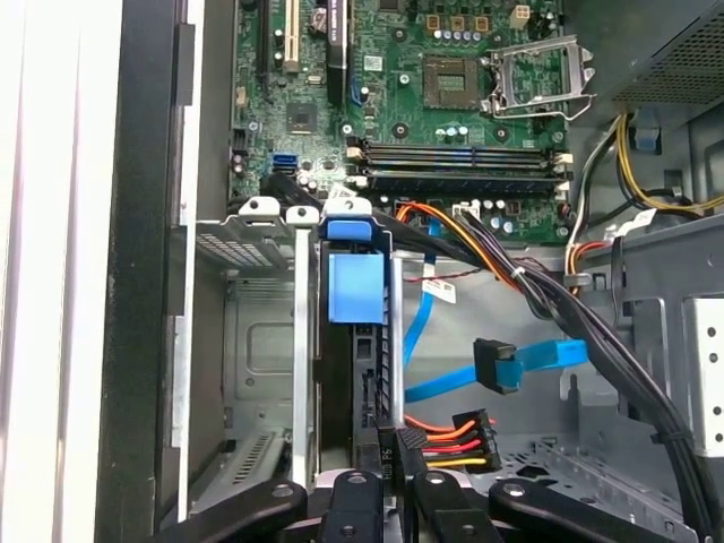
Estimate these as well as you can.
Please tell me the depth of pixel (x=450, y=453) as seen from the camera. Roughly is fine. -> 0.17 m, roughly.
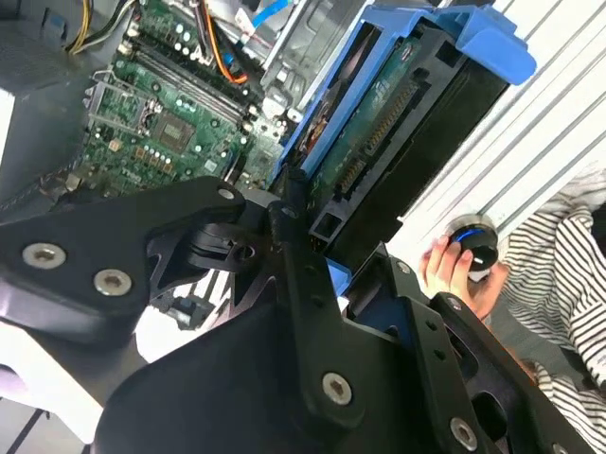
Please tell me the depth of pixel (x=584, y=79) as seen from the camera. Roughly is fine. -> 0.41 m, roughly.
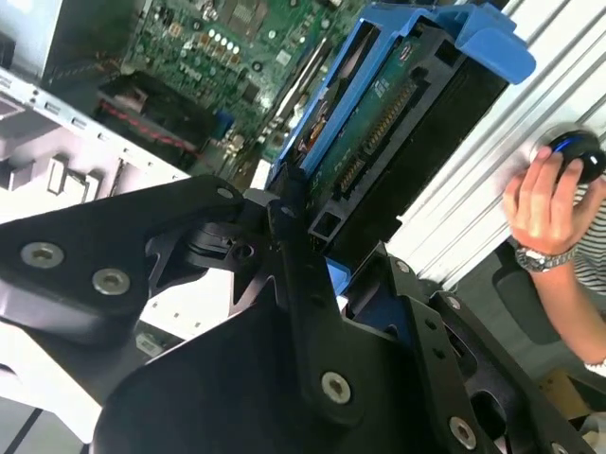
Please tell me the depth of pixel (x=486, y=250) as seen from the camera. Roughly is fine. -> 0.55 m, roughly.
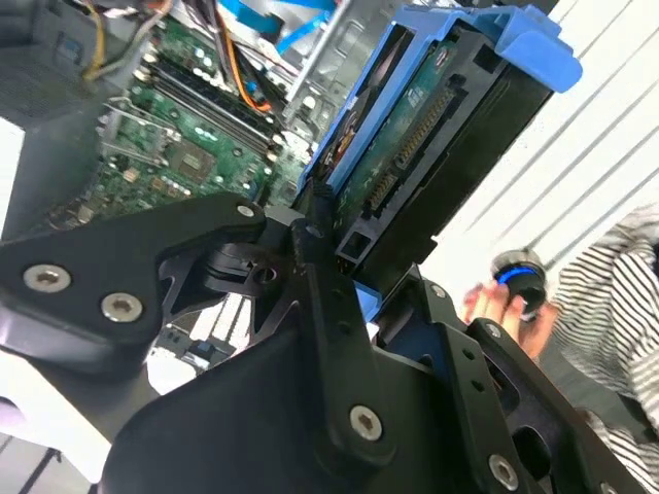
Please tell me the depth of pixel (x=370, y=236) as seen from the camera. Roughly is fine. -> 0.12 m, roughly.
